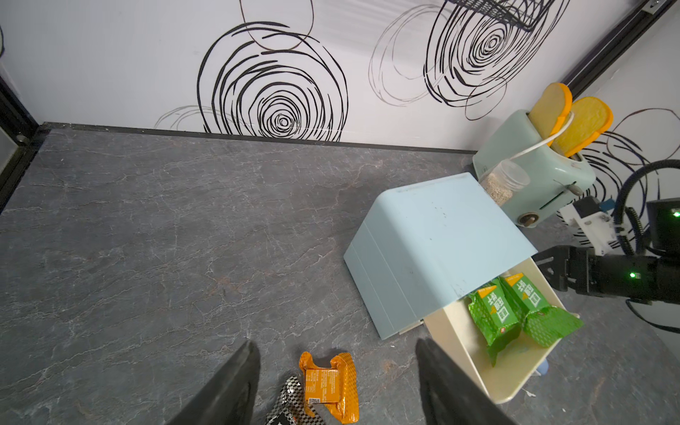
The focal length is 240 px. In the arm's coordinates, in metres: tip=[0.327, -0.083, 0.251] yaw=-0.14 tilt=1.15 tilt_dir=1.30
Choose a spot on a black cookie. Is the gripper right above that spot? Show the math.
Black cookie: pixel (285, 401)
Spot straight below the gripper: (282, 391)
Offset right in the picture: about 0.006 m
Offset up in the picture: about -0.007 m
Picture right, in the arm's axes = (cos(yaw), sin(yaw)) = (cos(-0.14), sin(-0.14)) = (0.990, -0.140)
Picture up, in the arm's axes = (-sin(yaw), cos(yaw)) = (0.140, 0.990)
Move = offset right * picture right + offset up * picture up = 0.006 * (0.990, -0.140) + (-0.007) * (0.140, 0.990) = (0.005, -0.008) m
Goal = tip + move = (0.327, -0.083) + (0.005, -0.008) = (0.332, -0.091) m
Length of the move = sqrt(0.005^2 + (-0.008)^2) = 0.009 m
Lined up (within 0.02 m)? 0.009 < 0.02, so yes
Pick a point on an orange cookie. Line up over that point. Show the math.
Orange cookie: pixel (330, 386)
Spot straight below the gripper: (282, 391)
Offset right in the picture: about 0.056 m
Offset up in the picture: about 0.006 m
Picture right, in the arm's axes = (cos(yaw), sin(yaw)) = (cos(-0.14), sin(-0.14)) = (0.990, -0.140)
Picture up, in the arm's axes = (-sin(yaw), cos(yaw)) = (0.140, 0.990)
Move = offset right * picture right + offset up * picture up = 0.056 * (0.990, -0.140) + 0.006 * (0.140, 0.990) = (0.056, -0.002) m
Goal = tip + move = (0.327, -0.083) + (0.056, -0.002) = (0.383, -0.085) m
Length of the move = sqrt(0.056^2 + (-0.002)^2) = 0.056 m
Lined up to begin with (within 0.02 m)? 0.056 >= 0.02, so no
